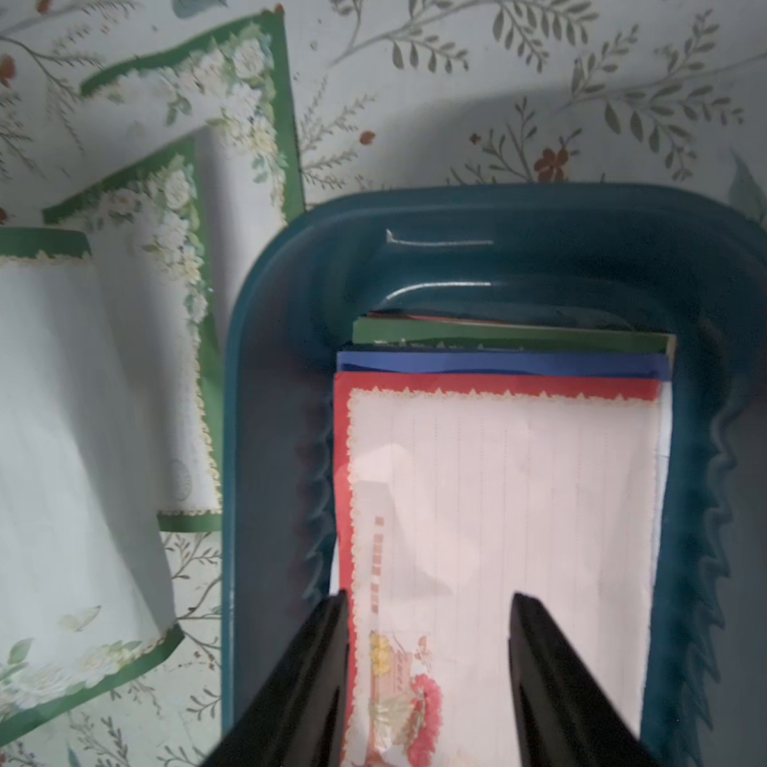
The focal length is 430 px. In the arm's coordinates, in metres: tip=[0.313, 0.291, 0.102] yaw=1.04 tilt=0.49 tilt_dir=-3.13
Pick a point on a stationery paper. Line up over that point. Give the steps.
Stationery paper: at (498, 504)
Going straight down, the gripper lands at: (487, 505)
Error right in the picture ≈ 0.004 m
Error up in the picture ≈ 0.001 m
Picture right, in the arm's axes = (cos(yaw), sin(yaw)) = (cos(1.04), sin(1.04)) = (0.506, 0.862)
Picture up, in the arm's axes = (-sin(yaw), cos(yaw)) = (-0.862, 0.506)
Move = error right × picture right + error up × picture up = 0.004 × (0.506, 0.862) + 0.001 × (-0.862, 0.506) = (0.001, 0.004) m
New position = tip + move = (0.313, 0.291) + (0.001, 0.004) = (0.314, 0.295) m
Length of the move = √(0.001² + 0.004²) = 0.004 m
Lined up to begin with (within 0.02 m)? 0.004 < 0.02, so yes
